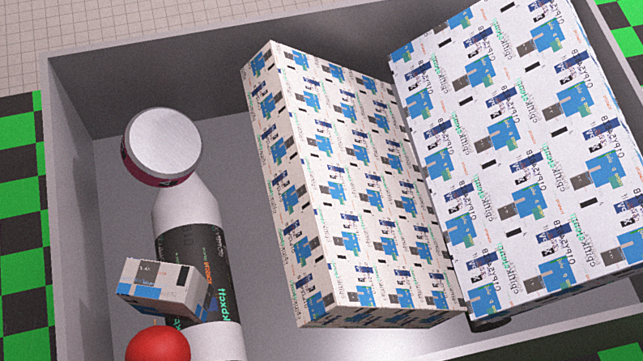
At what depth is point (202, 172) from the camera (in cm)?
84.1

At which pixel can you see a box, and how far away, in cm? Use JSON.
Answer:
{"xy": [529, 155], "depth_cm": 66.8}

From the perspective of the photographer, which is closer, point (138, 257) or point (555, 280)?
point (555, 280)

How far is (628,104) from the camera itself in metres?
0.719

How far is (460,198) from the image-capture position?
702mm

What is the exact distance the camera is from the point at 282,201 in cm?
67.1

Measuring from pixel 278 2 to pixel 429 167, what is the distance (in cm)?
127.4

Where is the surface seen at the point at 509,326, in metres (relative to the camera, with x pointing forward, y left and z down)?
(0.757, -0.209, 0.162)

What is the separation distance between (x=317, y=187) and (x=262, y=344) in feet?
0.663

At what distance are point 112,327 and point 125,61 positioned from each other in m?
0.291

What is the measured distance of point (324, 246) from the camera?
62.0 cm

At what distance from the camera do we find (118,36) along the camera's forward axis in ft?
5.984

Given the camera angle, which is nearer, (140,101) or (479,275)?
(479,275)

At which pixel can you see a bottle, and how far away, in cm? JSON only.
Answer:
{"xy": [203, 248], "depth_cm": 71.6}

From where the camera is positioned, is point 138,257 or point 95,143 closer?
point 138,257

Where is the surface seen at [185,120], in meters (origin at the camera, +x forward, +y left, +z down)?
(0.752, 0.150, -0.066)

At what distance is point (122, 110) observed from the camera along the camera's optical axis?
0.819 meters

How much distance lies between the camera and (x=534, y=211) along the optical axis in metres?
0.655

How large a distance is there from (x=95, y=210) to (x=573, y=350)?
546mm
